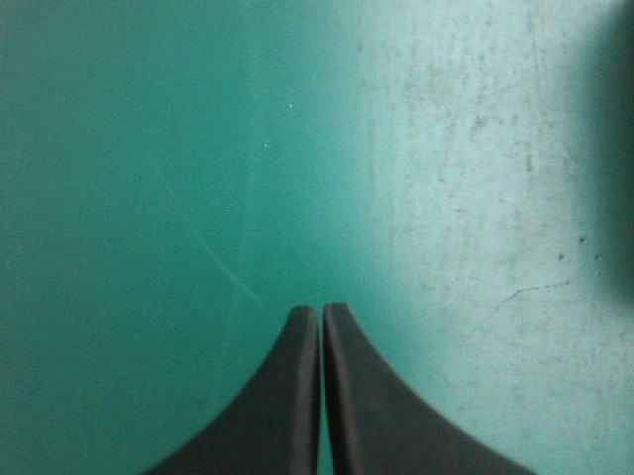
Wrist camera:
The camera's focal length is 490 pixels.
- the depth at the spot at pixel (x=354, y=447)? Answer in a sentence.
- Judging by eye, the spot at pixel (x=354, y=447) is 6.3 cm from the camera.
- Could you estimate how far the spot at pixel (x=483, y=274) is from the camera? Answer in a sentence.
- From the viewpoint of this photo, the spot at pixel (x=483, y=274) is 24.9 cm away.
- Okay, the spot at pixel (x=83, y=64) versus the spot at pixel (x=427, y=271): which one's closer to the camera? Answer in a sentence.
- When the spot at pixel (x=83, y=64) and the spot at pixel (x=427, y=271) are compared by distance to the camera, the closer is the spot at pixel (x=427, y=271).
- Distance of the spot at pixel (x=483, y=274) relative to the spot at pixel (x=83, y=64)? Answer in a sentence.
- The distance of the spot at pixel (x=83, y=64) from the spot at pixel (x=483, y=274) is about 25.5 cm.
